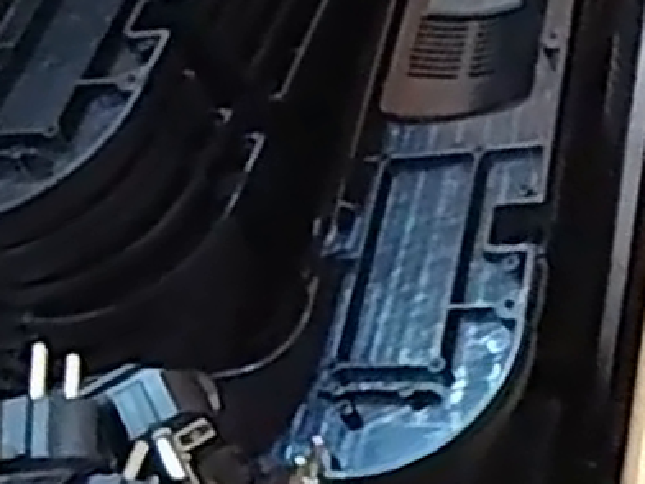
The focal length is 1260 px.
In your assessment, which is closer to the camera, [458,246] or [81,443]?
[81,443]

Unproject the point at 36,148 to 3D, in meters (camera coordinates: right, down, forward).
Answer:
(-0.122, -0.040, 0.537)

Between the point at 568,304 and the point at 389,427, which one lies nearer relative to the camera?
the point at 389,427

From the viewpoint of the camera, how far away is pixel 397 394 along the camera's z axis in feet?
1.798

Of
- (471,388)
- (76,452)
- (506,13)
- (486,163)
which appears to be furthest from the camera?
(506,13)

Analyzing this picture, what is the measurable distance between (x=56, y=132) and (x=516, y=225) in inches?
8.31

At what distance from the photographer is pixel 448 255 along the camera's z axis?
57.6cm

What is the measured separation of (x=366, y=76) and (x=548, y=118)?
0.423ft

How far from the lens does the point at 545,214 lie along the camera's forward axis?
587 millimetres

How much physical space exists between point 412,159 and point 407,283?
0.238 ft

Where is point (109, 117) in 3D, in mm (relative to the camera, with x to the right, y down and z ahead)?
(-91, -53, 535)

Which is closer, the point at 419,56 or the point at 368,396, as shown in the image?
the point at 368,396

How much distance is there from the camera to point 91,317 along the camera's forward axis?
22.25 inches

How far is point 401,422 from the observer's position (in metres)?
0.539

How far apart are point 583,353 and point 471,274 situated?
0.340 ft

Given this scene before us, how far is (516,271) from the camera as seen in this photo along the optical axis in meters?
0.556

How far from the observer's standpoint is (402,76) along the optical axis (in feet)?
2.243

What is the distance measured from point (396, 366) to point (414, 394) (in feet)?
0.055

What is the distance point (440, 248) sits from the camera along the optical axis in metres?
0.579

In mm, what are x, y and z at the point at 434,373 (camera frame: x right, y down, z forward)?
(48, 56, 546)

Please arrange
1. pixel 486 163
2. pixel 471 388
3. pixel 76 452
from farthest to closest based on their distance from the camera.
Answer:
pixel 486 163
pixel 471 388
pixel 76 452

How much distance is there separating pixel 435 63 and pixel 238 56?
5.16 inches

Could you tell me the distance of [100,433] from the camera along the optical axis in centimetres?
41.5
